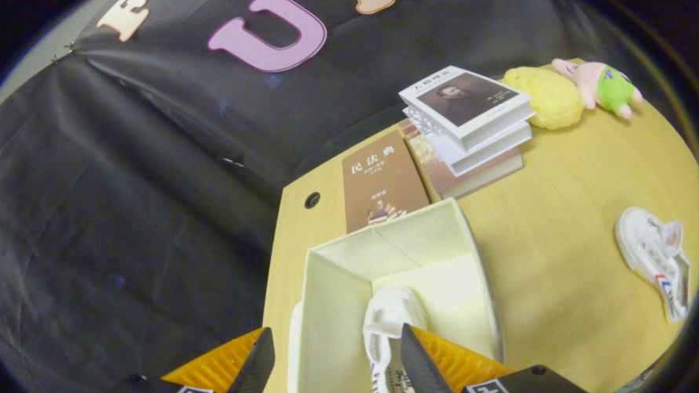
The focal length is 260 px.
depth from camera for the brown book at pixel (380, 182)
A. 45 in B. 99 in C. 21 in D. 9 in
C
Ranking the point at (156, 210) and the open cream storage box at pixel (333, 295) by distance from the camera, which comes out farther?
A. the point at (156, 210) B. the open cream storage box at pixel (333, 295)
A
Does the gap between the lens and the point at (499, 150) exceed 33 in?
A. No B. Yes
A
